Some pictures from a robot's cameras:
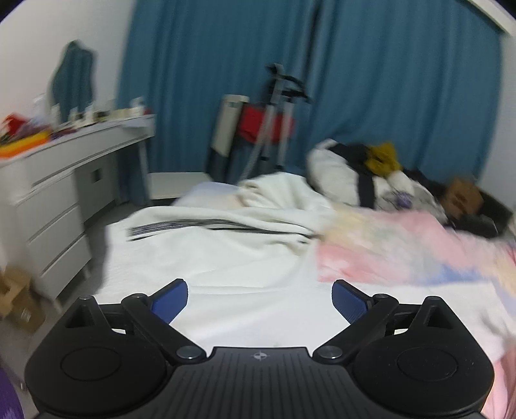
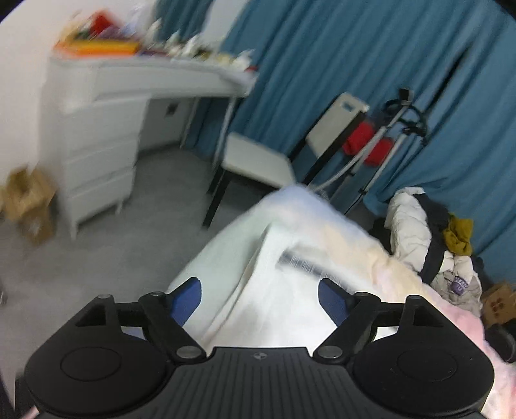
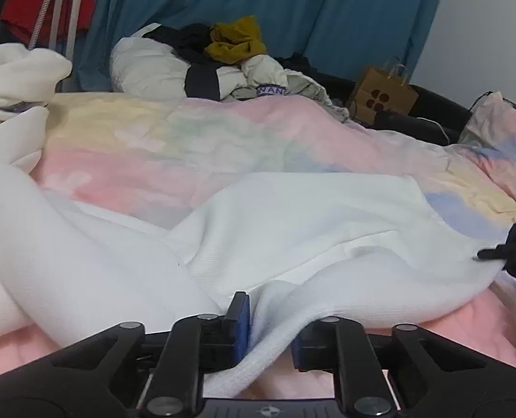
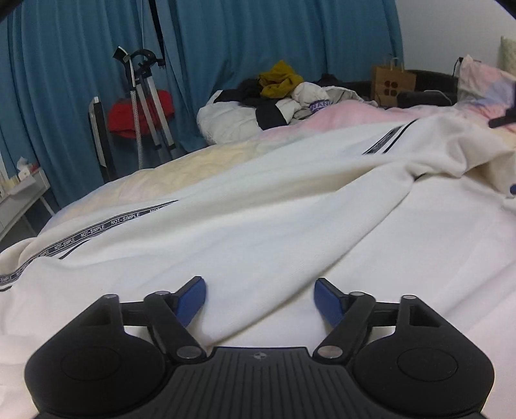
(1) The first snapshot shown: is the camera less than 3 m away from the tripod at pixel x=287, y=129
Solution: Yes.
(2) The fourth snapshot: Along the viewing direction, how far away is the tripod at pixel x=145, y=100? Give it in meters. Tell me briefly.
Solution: I'd estimate 1.11 m.
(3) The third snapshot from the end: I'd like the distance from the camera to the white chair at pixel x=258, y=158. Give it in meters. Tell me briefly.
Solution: Close to 1.28 m.
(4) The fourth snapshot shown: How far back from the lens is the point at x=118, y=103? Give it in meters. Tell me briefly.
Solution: I'd say 1.12 m.
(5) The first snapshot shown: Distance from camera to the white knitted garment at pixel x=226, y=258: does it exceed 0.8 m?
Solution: No.
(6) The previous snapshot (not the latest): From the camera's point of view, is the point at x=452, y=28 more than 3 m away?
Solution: No.
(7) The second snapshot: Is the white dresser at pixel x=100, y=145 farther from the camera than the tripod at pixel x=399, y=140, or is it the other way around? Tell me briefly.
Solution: The tripod is deeper.
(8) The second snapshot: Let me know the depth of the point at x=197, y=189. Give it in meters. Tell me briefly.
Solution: Somewhere near 1.60 m.
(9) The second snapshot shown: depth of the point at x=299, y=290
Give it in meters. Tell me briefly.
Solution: That's 0.34 m.
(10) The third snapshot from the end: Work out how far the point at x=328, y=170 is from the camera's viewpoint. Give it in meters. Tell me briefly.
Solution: About 1.56 m from the camera.
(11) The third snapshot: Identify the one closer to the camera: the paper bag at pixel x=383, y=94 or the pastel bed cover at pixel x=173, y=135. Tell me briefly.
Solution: That's the pastel bed cover.
